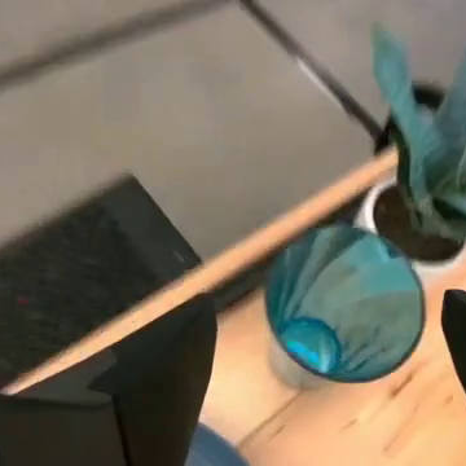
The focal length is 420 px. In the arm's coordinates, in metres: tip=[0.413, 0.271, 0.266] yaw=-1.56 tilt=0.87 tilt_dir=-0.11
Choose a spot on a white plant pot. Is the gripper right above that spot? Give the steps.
White plant pot: pixel (430, 269)
Going straight down, the gripper lands at: (258, 421)
Gap right in the image: about 0.132 m
Gap up in the image: about 0.110 m
Image right, in the arm's axes = (cos(yaw), sin(yaw)) = (cos(-1.56), sin(-1.56)) = (0.011, -1.000)
Image up, in the arm's axes = (-sin(yaw), cos(yaw)) = (1.000, 0.011)
Move = gap right * image right + gap up * image up = 0.132 * (0.011, -1.000) + 0.110 * (1.000, 0.011) = (0.111, -0.131) m
New position = tip + move = (0.413, 0.271) + (0.111, -0.131) = (0.524, 0.140) m
Length of the move = sqrt(0.111^2 + (-0.131)^2) = 0.172 m
Lined up (within 0.02 m)? 0.172 >= 0.02, so no
